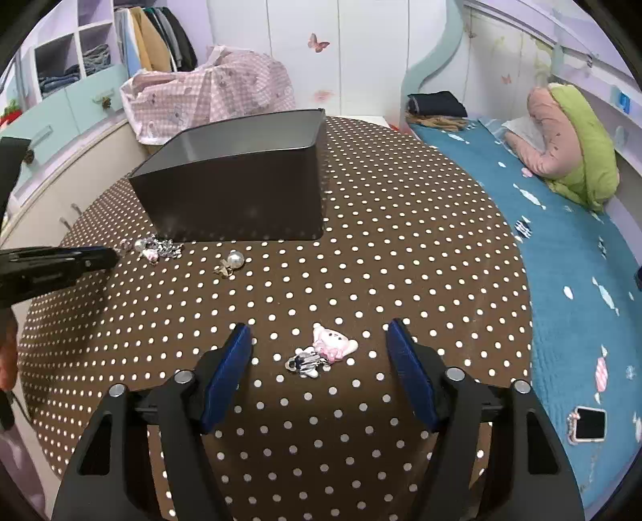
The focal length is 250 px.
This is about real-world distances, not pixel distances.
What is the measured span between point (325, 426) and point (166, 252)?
17.3 centimetres

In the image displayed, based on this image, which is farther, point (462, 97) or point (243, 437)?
point (462, 97)

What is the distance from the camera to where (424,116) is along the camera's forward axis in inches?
41.93

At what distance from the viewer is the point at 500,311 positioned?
122 millimetres

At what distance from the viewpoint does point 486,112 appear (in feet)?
3.696

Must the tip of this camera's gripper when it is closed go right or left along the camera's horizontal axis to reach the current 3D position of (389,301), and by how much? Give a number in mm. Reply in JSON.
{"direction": "right", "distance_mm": 41}

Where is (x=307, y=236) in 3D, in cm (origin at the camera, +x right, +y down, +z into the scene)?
(-0.6, -2.1, 17.3)

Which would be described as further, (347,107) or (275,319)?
(347,107)

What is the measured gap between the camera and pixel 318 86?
4.014 feet

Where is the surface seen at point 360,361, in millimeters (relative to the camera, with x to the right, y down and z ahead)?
(22, 47, 116)

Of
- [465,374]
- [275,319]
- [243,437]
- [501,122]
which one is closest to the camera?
[465,374]

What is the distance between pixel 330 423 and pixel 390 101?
1664mm

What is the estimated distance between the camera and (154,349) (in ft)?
0.411

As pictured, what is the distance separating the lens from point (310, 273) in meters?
0.156

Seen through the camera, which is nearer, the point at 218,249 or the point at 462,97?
the point at 218,249

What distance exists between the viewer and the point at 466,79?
1002 mm

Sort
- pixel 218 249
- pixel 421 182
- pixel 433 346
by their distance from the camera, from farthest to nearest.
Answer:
1. pixel 421 182
2. pixel 218 249
3. pixel 433 346

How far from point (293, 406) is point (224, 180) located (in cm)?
13.3

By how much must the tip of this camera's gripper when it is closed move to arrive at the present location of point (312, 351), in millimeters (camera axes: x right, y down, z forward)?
(-3, 5, -12)

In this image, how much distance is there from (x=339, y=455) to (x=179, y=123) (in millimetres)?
1040

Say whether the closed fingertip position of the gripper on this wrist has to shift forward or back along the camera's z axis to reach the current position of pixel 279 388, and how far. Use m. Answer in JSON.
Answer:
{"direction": "back", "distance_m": 0.019}

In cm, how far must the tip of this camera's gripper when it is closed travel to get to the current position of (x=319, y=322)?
0.7

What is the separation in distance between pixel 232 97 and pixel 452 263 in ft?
3.115

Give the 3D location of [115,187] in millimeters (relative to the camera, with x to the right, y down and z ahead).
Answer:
(-343, -135, 304)

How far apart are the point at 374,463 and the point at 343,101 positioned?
165.3 centimetres

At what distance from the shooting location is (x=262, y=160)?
0.128 m

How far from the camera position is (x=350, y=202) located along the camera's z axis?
0.659 feet
